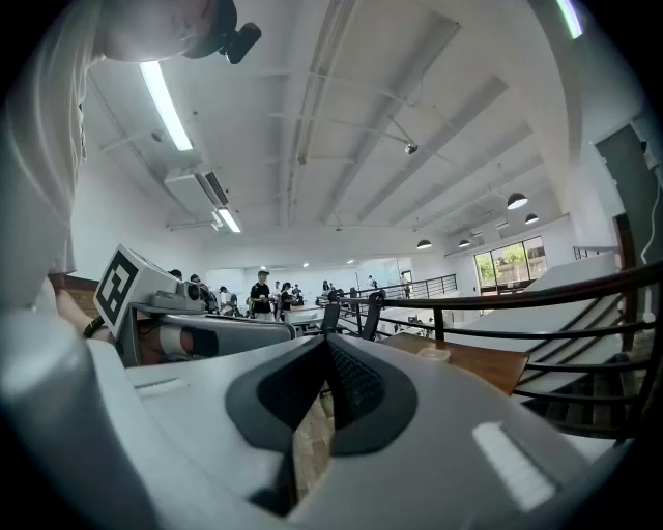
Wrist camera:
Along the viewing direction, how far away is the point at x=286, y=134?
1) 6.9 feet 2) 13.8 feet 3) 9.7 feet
1)
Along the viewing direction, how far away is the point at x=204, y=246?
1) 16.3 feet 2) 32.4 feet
1)
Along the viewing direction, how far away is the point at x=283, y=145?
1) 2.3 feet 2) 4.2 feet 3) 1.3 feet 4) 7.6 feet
4)
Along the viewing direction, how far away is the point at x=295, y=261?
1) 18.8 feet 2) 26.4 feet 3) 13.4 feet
1)
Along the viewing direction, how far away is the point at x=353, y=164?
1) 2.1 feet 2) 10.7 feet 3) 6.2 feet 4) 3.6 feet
2)
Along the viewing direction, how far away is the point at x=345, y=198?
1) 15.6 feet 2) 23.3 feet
1)
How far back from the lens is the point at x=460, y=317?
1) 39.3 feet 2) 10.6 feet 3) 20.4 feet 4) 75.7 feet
3)
